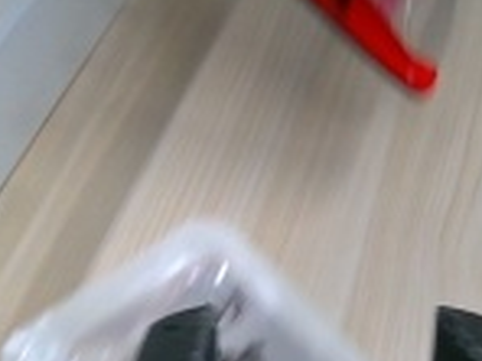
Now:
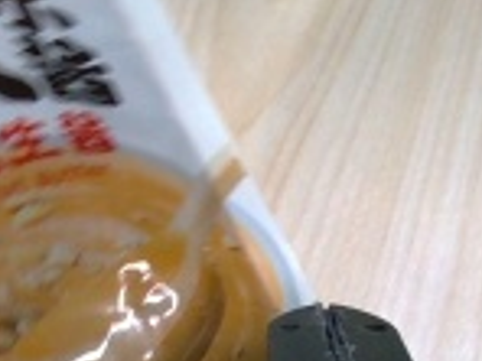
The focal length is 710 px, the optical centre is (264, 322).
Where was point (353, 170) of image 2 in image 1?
out of view
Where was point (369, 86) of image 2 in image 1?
out of view
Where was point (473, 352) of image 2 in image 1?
out of view
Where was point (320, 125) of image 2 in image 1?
out of view
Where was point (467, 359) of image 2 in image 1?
out of view
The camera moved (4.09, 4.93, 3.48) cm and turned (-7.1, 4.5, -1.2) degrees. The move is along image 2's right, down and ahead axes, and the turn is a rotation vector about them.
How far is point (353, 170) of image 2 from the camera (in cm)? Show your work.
Match in image 1: out of view, so can't triangulate
Depth ≈ 13.9 cm
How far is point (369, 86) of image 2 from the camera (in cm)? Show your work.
Match in image 1: out of view, so can't triangulate
Depth ≈ 14.7 cm
